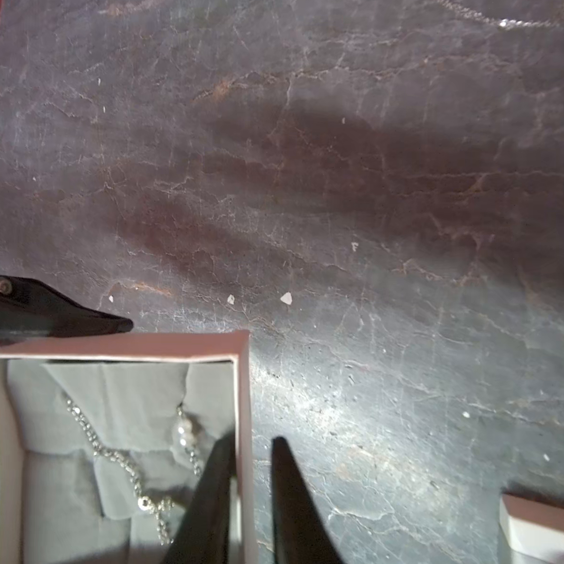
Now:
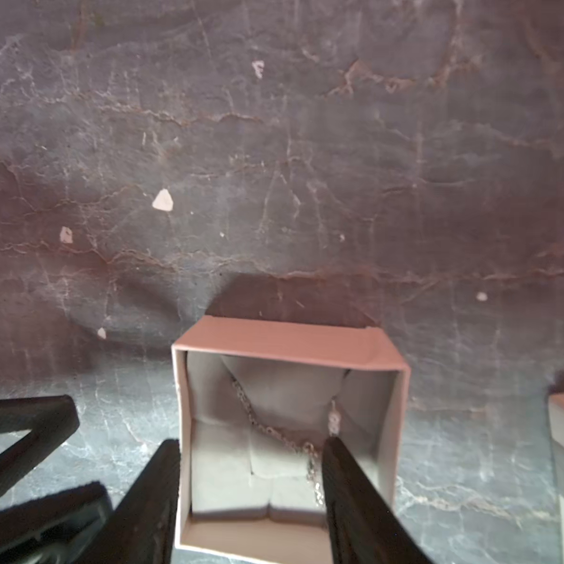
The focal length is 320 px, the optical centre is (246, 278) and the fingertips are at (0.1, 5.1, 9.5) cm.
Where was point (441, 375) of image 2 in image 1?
[431, 454]
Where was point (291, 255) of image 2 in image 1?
[352, 351]
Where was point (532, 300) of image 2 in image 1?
[499, 429]
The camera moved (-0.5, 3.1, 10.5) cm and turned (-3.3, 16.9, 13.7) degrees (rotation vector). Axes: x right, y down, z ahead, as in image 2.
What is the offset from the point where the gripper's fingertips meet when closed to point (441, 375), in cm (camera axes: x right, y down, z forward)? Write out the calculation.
Match in image 1: (431, 454)
Lens distortion: small
Corrected for the turn = (431, 454) rotated by (3.3, -16.9, -13.7) degrees = (346, 380)
Parallax in x = 346 − 441 = -95 px
Pixels from centre = 346 − 246 = 100 px
Depth = (focal length × move right − pixels from centre × move ahead) / parallax = (320 × (-0.5) − 100 × 10.5) / (-95) = (-160 − 1050) / (-95) = -1210 / (-95) = 12.7 cm
Right of the camera ≈ 7.7 cm
Down from the camera ≈ 3.6 cm
Offset = (right, down, depth) − fingertips = (7.7, 3.6, 12.7) − (0.1, 5.1, 9.5) = (7.6, -1.5, 3.2) cm
Between the fingers? no
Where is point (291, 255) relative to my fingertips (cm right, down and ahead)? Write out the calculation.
Match in image 1: (352, 351)
Lens distortion: small, but non-square pixels can throw off triangulation
Estimated depth ≈ 12.6 cm
Right of the camera = (x − centre x) × depth / focal length = (291 − 246) × 12.6 / 320 = 1.8 cm
Down from the camera = (y − centre y) × depth / focal length = (255 − 278) × 12.6 / 320 = -0.9 cm
Offset = (right, down, depth) − fingertips = (1.8, -0.9, 12.6) − (0.1, 5.1, 9.5) = (1.7, -6.0, 3.1) cm
Between the fingers? no
